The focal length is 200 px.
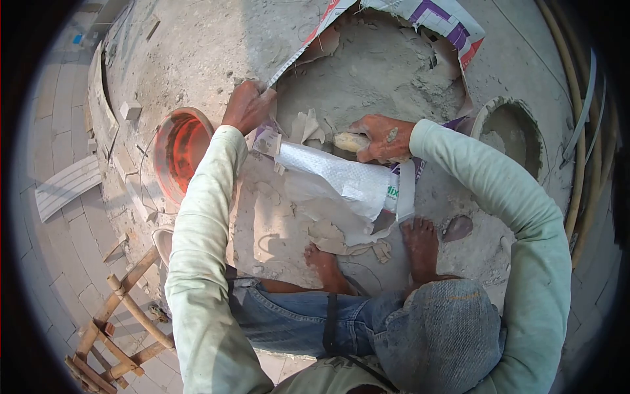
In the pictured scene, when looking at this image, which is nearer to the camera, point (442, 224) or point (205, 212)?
point (205, 212)

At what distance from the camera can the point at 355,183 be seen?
31.9cm

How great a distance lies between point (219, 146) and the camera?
23.5 centimetres

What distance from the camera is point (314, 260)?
561 mm

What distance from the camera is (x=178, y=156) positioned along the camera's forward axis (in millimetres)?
463

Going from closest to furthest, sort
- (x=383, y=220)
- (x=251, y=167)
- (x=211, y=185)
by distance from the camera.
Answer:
1. (x=211, y=185)
2. (x=383, y=220)
3. (x=251, y=167)

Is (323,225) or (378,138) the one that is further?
(323,225)

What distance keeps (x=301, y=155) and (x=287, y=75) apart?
21.5 centimetres

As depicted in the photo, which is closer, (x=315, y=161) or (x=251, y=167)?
(x=315, y=161)

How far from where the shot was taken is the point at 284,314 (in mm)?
305

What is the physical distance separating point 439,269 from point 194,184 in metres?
0.668

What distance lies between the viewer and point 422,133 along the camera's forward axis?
228 mm

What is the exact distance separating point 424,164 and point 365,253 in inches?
11.55

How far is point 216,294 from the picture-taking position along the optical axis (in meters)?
0.211

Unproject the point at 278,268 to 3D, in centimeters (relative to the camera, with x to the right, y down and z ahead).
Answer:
(-14.0, 23.3, 62.0)

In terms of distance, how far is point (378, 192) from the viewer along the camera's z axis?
0.314 meters

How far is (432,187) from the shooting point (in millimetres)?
453

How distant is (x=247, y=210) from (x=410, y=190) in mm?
438

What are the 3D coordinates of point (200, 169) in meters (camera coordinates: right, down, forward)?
(-0.161, -0.038, 0.232)

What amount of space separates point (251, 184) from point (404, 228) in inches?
16.64

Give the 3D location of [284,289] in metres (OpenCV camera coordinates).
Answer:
(-0.073, 0.182, 0.364)

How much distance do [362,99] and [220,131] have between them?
305 mm

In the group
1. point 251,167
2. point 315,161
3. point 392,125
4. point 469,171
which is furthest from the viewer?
point 251,167
